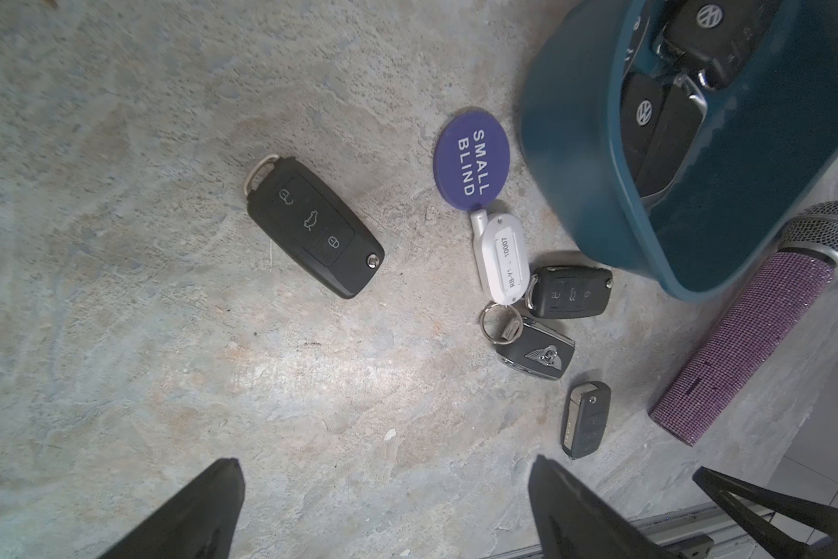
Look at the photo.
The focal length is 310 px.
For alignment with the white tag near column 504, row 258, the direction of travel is right.
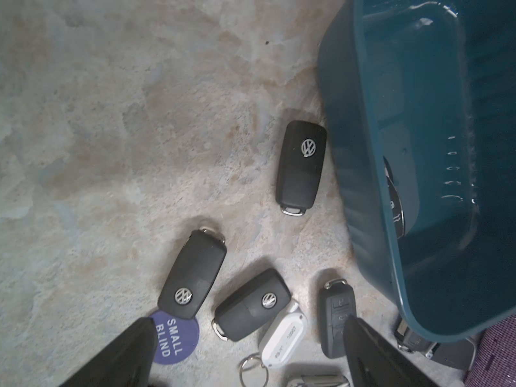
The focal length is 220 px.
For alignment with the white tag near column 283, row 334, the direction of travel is right.
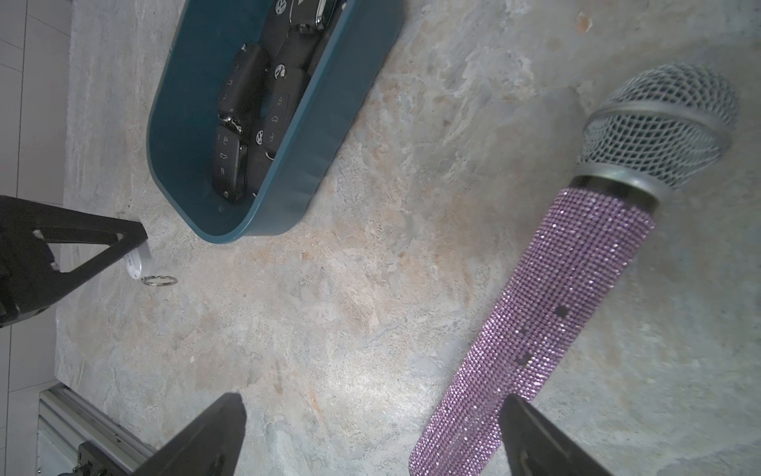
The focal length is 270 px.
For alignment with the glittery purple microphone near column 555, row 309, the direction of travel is right.
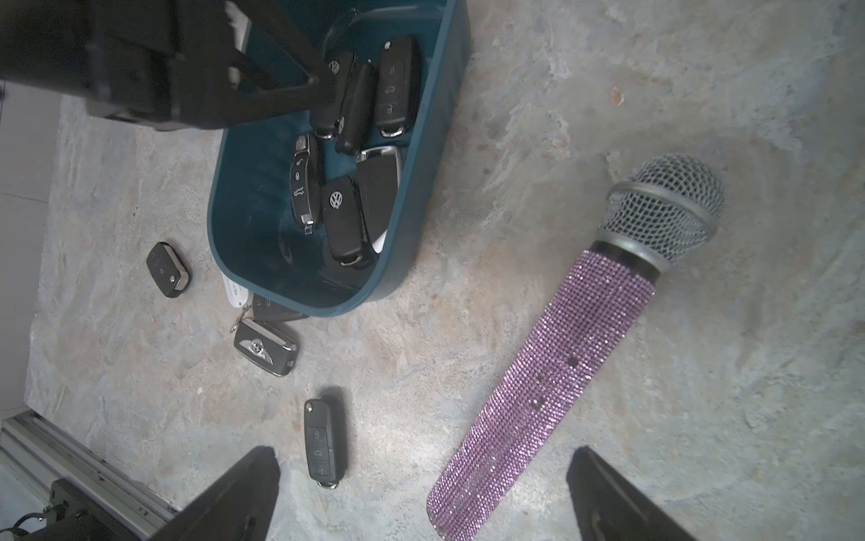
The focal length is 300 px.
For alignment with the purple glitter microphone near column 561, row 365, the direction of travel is right.
